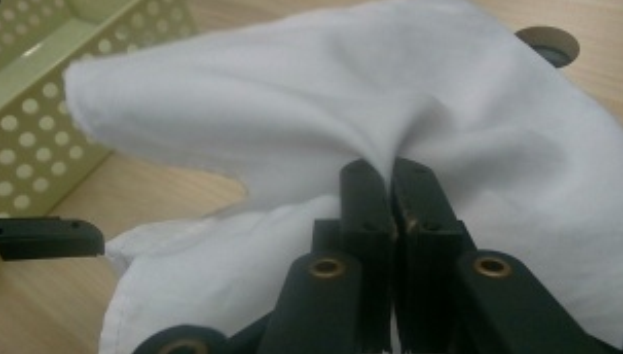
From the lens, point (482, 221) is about 15 cm away.
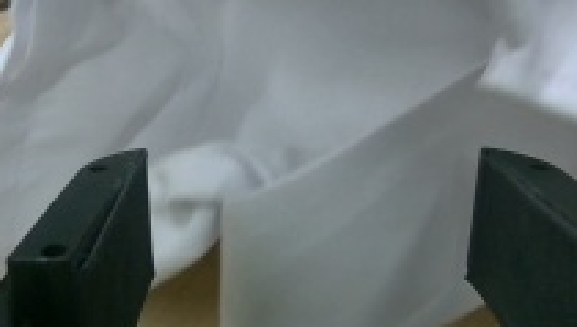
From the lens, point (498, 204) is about 9 cm away.
